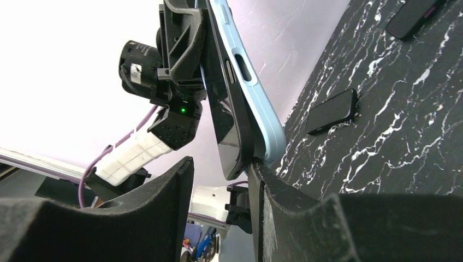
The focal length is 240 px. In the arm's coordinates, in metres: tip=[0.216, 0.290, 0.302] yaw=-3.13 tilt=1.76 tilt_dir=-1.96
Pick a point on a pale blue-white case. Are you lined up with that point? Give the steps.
Pale blue-white case: at (257, 100)
Where the gripper would land if lowered straight down: (230, 165)
Gap right in the image ~ 0.046 m
Gap up in the image ~ -0.005 m (measured parallel to the ground, though from here the point appears above the landing spot)
Image right, in the arm's axes = (cos(yaw), sin(yaw)) = (cos(-3.13), sin(-3.13)) = (-1.000, -0.012)
Image up, in the arm's axes = (-sin(yaw), cos(yaw)) = (0.012, -1.000)
Move = gap right * image right + gap up * image up = 0.046 * (-1.000, -0.012) + (-0.005) * (0.012, -1.000) = (-0.046, 0.004) m
Goal = tip + move = (0.216, 0.290) + (-0.046, 0.004) = (0.170, 0.294) m
Length of the move = sqrt((-0.046)**2 + 0.004**2) = 0.046 m
Lined up (within 0.02 m)? 0.046 >= 0.02, so no
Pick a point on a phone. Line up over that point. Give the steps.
Phone: at (334, 111)
Where the gripper would land if lowered straight down: (230, 165)
Gap right in the image ~ 0.019 m
Gap up in the image ~ 0.366 m
Image right, in the arm's axes = (cos(yaw), sin(yaw)) = (cos(-3.13), sin(-3.13)) = (-1.000, -0.012)
Image up, in the arm's axes = (-sin(yaw), cos(yaw)) = (0.012, -1.000)
Move = gap right * image right + gap up * image up = 0.019 * (-1.000, -0.012) + 0.366 * (0.012, -1.000) = (-0.015, -0.366) m
Goal = tip + move = (0.216, 0.290) + (-0.015, -0.366) = (0.201, -0.076) m
Length of the move = sqrt((-0.015)**2 + (-0.366)**2) = 0.366 m
Lined up before the move (within 0.02 m)? 0.366 >= 0.02, so no
